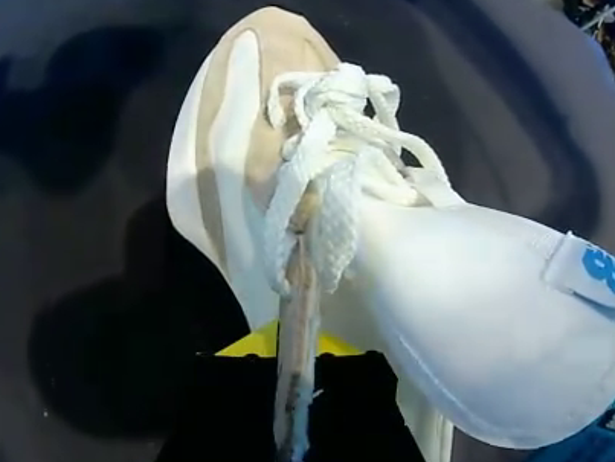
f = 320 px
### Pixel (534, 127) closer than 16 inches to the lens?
Yes

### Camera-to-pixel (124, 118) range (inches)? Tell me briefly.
7.0 inches, roughly.

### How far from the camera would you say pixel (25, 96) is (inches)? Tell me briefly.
Looks like 6.1 inches.

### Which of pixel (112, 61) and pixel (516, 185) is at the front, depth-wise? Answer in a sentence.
That would be pixel (112, 61).

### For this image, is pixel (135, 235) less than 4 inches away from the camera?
No

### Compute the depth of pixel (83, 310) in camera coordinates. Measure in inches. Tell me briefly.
Somewhere near 6.5 inches.

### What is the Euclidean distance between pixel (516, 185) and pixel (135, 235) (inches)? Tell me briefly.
Around 12.3 inches, point to point.

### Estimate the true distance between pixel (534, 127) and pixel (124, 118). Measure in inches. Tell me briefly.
Roughly 15.0 inches.

